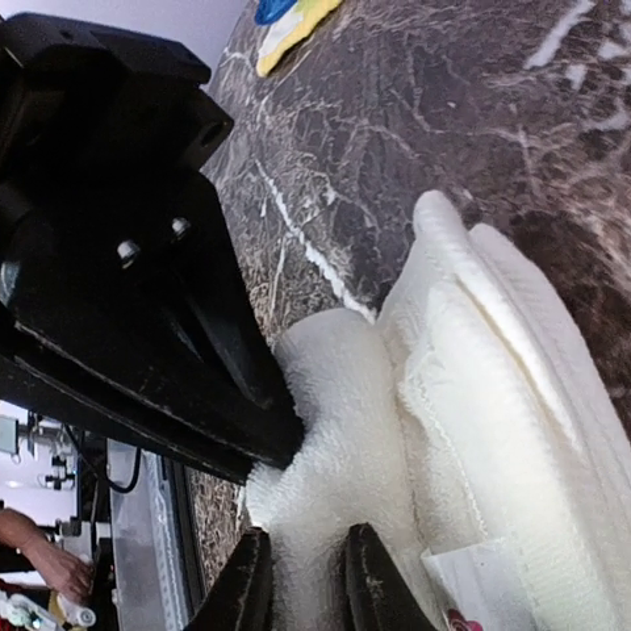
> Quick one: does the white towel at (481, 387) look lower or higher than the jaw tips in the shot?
higher
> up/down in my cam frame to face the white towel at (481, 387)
up
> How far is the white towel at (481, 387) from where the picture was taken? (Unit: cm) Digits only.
7.3
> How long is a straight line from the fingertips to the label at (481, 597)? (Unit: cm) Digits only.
4.0
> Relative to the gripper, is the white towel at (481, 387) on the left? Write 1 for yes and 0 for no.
0
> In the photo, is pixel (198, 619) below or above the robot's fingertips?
below
